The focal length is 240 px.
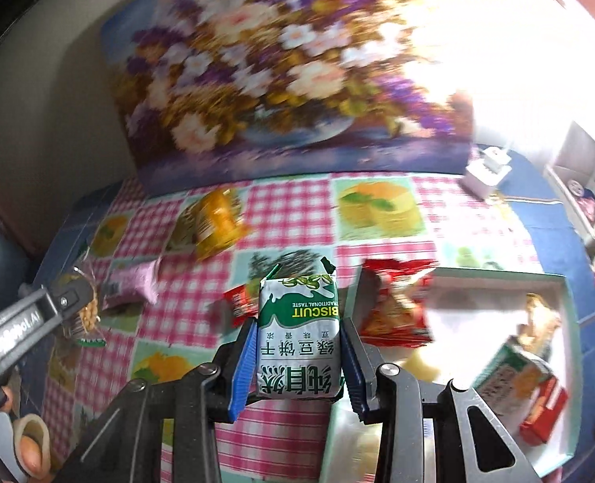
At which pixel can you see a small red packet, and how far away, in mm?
[242,301], 237 mm

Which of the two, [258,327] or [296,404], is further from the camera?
[296,404]

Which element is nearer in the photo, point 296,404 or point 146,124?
point 296,404

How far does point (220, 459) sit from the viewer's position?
0.149 metres

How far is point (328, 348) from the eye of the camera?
102 mm

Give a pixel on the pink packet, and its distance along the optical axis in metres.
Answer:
(132, 287), 0.250 metres

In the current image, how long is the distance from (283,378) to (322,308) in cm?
3.8

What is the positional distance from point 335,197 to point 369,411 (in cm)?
29.0

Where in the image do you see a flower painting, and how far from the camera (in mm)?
(291, 79), 280 mm

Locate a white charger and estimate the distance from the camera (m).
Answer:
(487, 170), 0.280 m

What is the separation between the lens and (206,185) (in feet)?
1.291

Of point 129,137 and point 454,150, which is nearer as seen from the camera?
point 454,150

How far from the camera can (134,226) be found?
37.5 centimetres

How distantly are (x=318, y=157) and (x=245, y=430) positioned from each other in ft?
1.165

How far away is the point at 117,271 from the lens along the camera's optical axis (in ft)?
0.877

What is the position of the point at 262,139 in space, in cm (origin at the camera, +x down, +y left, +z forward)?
(-15.3, 5.2, 33.8)

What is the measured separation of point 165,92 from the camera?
0.292 metres

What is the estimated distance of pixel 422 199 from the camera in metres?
0.302

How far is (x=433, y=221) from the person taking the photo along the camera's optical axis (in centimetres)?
27.7

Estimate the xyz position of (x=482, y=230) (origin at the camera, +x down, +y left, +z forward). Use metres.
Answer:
(-0.020, -0.244, 0.255)

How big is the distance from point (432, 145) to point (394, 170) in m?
0.075

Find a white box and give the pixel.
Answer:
(561, 293)
